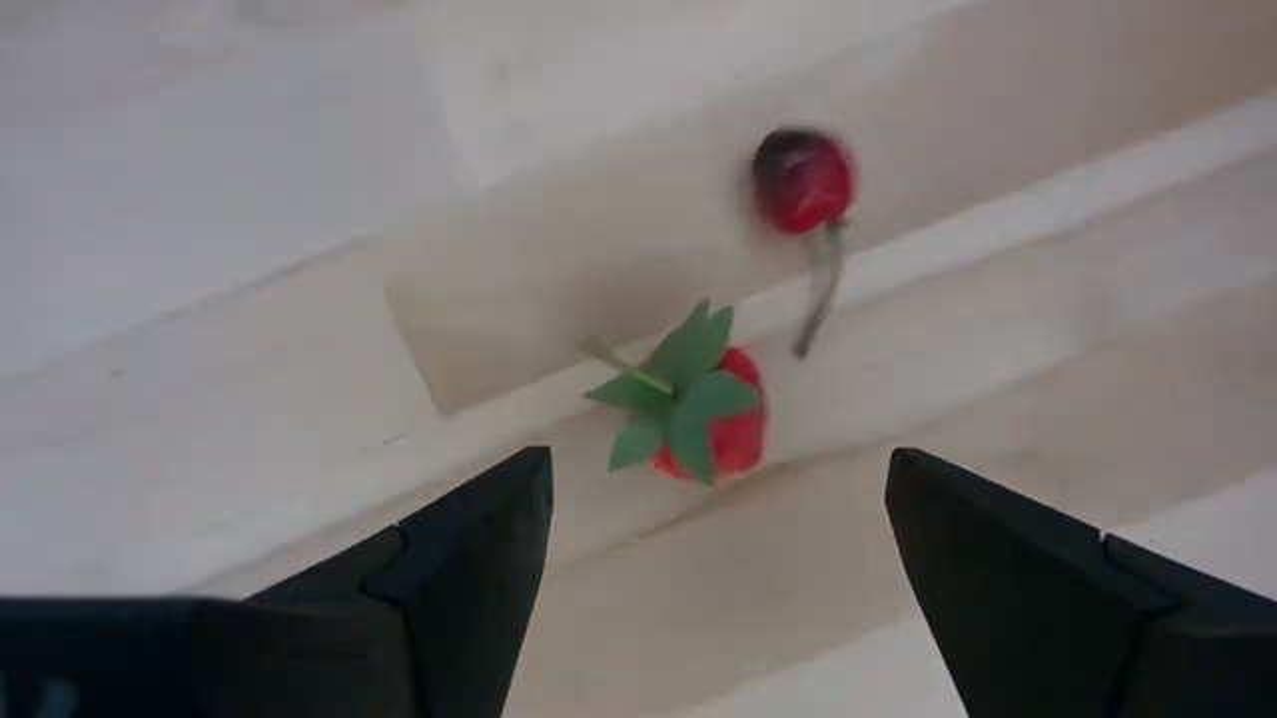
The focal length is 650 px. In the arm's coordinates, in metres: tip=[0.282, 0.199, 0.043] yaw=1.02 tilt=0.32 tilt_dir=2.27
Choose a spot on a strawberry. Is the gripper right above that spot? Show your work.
Strawberry: at (697, 407)
Where the gripper would land: (682, 453)
Gap right in the image ≈ 0.003 m
Gap up in the image ≈ 0.010 m
Image right, in the arm's axes = (cos(yaw), sin(yaw)) = (cos(1.02), sin(1.02)) = (0.523, 0.852)
Image up, in the arm's axes = (-sin(yaw), cos(yaw)) = (-0.852, 0.523)
Move = gap right · image right + gap up · image up = 0.003 · (0.523, 0.852) + 0.010 · (-0.852, 0.523) = (-0.007, 0.008) m
Goal = tip + move = (0.282, 0.199) + (-0.007, 0.008) = (0.275, 0.207) m
Distance to move = √((-0.007)² + 0.008²) = 0.011 m
Lined up (within 0.02 m)? 0.011 < 0.02, so yes
